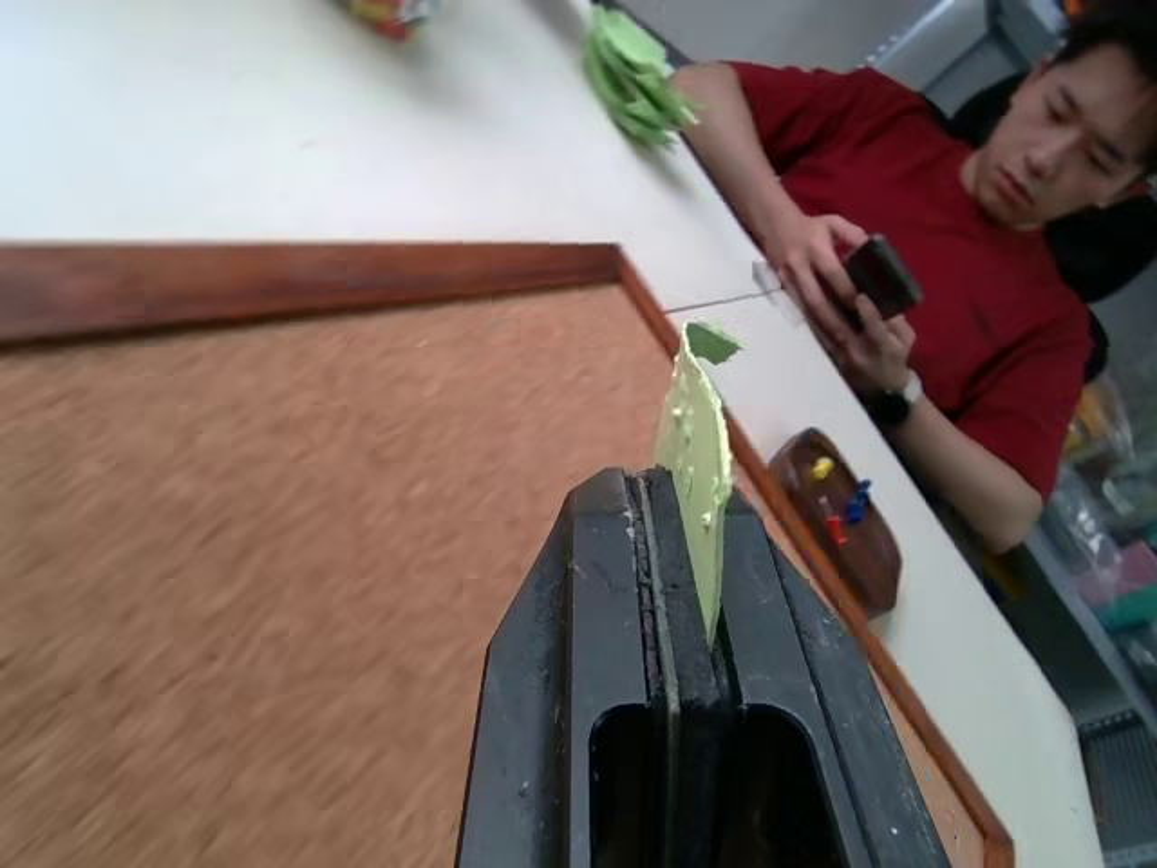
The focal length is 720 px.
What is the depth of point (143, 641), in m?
0.106
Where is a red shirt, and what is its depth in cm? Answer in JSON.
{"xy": [857, 145], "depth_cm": 89.6}
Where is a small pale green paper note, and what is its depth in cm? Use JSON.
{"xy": [709, 496], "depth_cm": 7.3}
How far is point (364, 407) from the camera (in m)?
0.161
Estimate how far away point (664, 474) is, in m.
0.086
